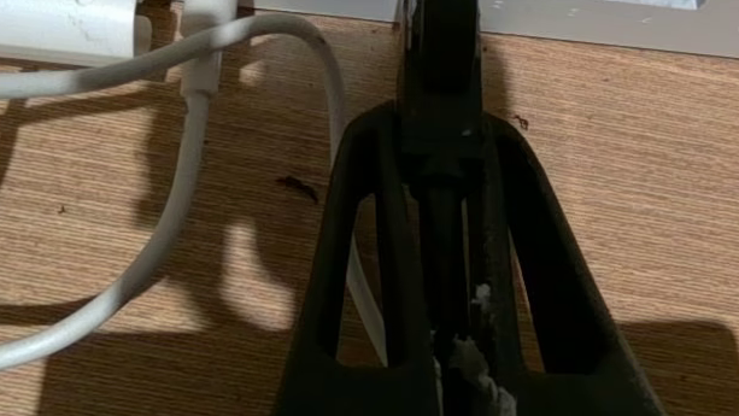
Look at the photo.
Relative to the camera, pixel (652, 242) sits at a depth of 0.131 m.
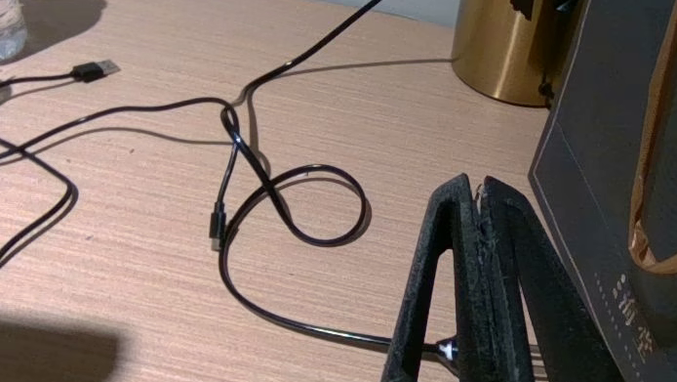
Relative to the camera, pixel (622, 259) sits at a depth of 0.305 m.
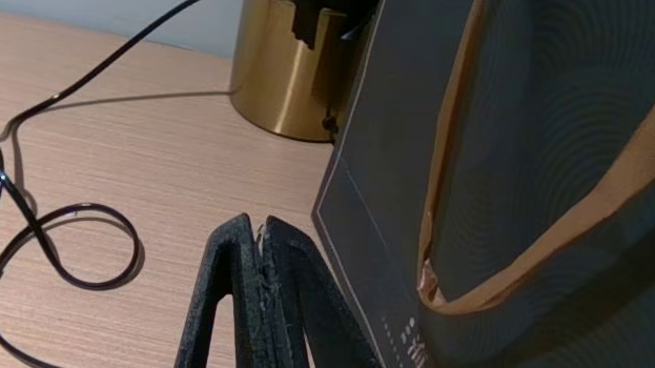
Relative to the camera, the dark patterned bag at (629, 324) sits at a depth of 0.221 m.
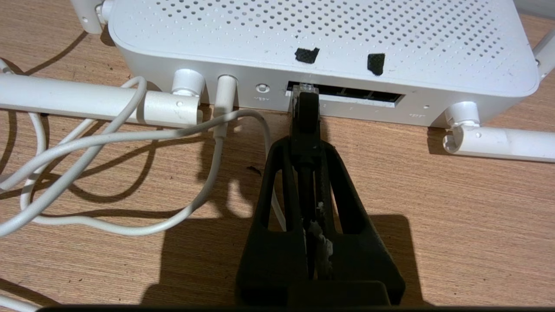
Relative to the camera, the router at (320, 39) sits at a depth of 0.119 m.
